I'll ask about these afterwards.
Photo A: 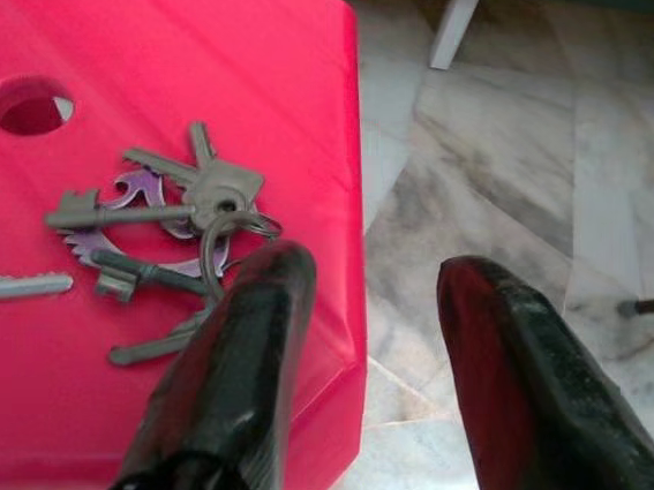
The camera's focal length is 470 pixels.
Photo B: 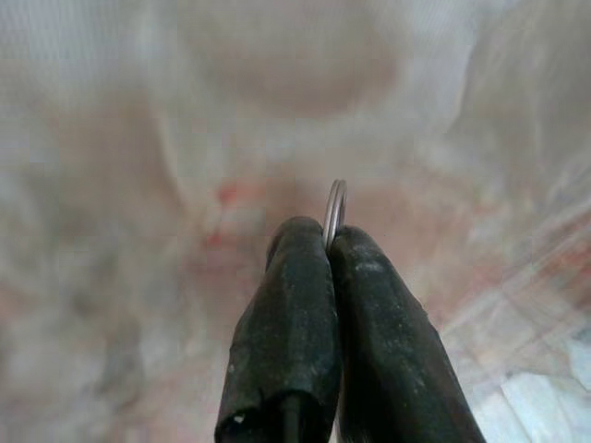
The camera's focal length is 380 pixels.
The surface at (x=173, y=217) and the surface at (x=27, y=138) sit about 4.6cm from each other.
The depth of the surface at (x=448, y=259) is 21.9cm.
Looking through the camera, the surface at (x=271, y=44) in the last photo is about 9.6cm away.
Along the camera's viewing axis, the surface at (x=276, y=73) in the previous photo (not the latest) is 20.3cm out.
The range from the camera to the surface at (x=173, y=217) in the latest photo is 12.5cm.
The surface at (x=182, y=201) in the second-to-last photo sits 15.8cm from the camera.
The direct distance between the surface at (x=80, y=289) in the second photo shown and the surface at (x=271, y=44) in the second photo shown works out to 10.8cm.
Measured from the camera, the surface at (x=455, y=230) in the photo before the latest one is 73.3cm away.
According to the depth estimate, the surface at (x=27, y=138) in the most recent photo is 9.3cm from the camera.
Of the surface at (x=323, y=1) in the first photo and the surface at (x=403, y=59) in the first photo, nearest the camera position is the surface at (x=323, y=1) in the first photo.
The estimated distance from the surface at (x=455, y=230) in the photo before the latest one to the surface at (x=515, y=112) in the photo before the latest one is 31.7cm.
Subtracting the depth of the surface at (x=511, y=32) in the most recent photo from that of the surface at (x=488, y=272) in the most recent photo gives 14.2cm.
